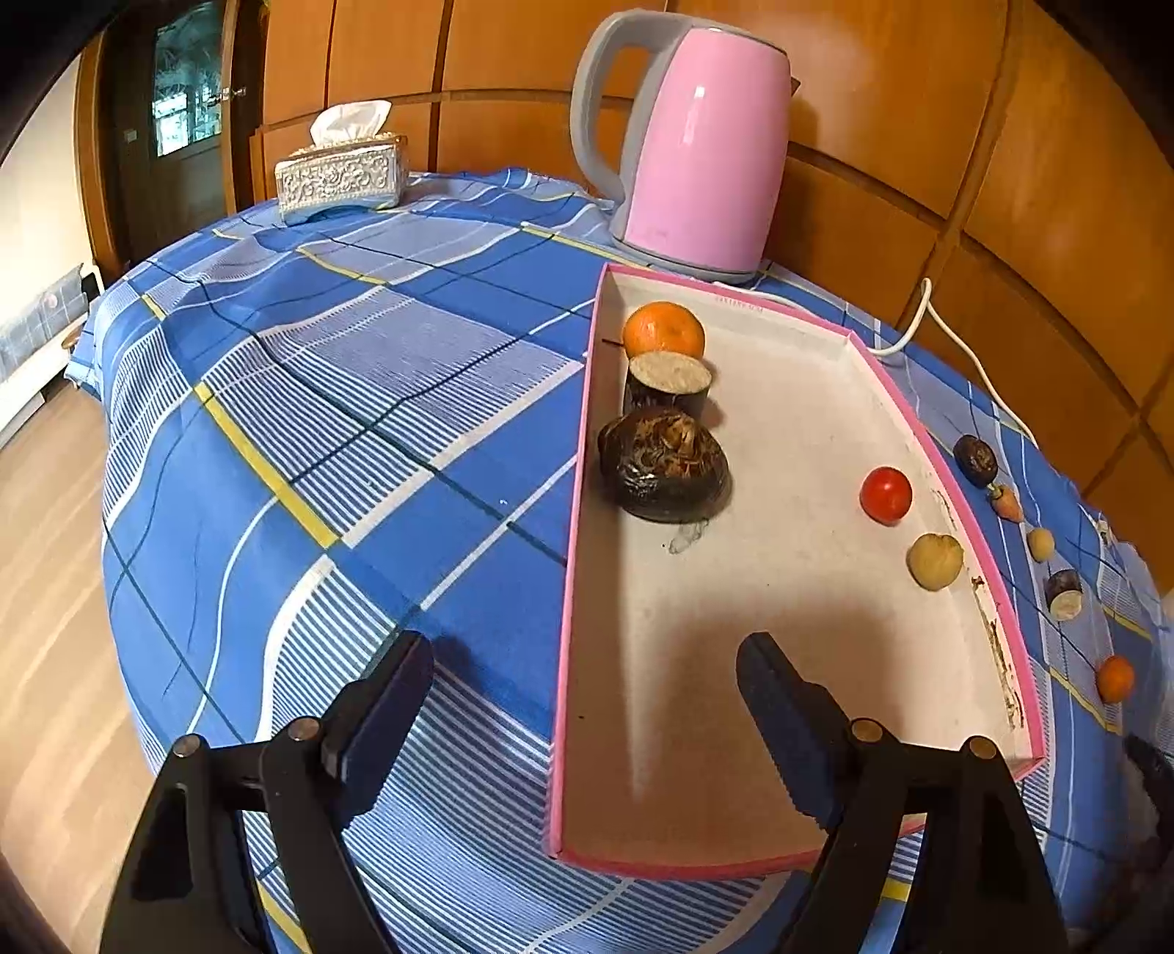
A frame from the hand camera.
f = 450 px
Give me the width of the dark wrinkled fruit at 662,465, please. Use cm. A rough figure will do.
5 centimetres
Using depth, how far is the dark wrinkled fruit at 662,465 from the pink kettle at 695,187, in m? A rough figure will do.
0.28 metres
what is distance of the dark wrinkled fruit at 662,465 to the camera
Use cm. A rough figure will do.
15 centimetres
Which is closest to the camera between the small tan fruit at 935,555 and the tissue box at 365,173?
the small tan fruit
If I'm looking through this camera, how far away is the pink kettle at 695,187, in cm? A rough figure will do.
28 centimetres
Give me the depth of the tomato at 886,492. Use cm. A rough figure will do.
17 centimetres
